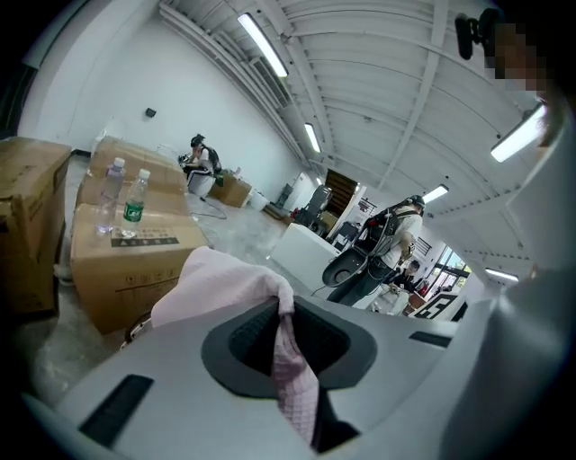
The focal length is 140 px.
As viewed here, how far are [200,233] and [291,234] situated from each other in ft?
4.284

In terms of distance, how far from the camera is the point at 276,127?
333.4 centimetres

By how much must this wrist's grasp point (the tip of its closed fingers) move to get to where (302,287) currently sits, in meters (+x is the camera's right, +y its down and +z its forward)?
(0.225, 0.643, 1.491)

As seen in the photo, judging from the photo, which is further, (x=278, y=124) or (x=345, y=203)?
(x=345, y=203)

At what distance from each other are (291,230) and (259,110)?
325.2 cm

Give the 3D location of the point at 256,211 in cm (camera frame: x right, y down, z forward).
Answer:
(-81.3, -56.6, 388.8)

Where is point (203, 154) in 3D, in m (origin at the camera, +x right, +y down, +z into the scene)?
(-1.347, -1.285, 1.923)

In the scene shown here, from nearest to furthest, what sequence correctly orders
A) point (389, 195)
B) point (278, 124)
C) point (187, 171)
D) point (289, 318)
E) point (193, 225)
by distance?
point (289, 318), point (193, 225), point (187, 171), point (278, 124), point (389, 195)

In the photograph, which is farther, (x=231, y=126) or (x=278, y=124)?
(x=278, y=124)

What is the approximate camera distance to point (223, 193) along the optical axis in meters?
2.774

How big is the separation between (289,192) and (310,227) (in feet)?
5.885

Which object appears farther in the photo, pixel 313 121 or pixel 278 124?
pixel 278 124

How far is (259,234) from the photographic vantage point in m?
2.436

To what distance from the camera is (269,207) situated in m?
4.668

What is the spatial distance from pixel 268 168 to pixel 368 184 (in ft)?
10.665

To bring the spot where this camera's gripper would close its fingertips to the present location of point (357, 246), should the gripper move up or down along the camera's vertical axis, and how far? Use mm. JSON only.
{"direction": "down", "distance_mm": 87}

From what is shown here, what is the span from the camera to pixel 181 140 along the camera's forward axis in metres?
1.953

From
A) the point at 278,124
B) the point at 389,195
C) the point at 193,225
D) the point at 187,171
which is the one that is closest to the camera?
the point at 193,225

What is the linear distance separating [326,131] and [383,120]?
1.417 m

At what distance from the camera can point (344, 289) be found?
1.182 m

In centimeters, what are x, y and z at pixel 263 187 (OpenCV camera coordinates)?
(-71.1, -150.4, 451.4)

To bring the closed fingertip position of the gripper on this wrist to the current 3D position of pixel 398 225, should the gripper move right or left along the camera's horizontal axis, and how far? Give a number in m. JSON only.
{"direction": "right", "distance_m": 0.848}

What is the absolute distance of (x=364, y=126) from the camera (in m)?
2.003

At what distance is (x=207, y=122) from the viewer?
2110 mm

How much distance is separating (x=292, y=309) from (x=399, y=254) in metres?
1.230

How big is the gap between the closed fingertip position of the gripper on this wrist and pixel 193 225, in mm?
681

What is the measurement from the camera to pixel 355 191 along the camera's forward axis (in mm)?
4498
